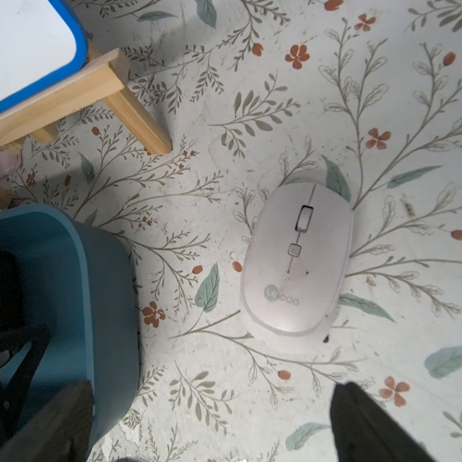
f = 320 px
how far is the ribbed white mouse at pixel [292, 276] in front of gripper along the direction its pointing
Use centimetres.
8.7 cm in the pointing direction.
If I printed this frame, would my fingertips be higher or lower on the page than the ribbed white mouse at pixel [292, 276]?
The fingertips are lower in the frame.
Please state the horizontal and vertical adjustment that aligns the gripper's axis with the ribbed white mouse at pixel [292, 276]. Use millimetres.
Move 43 mm to the right and 21 mm down.
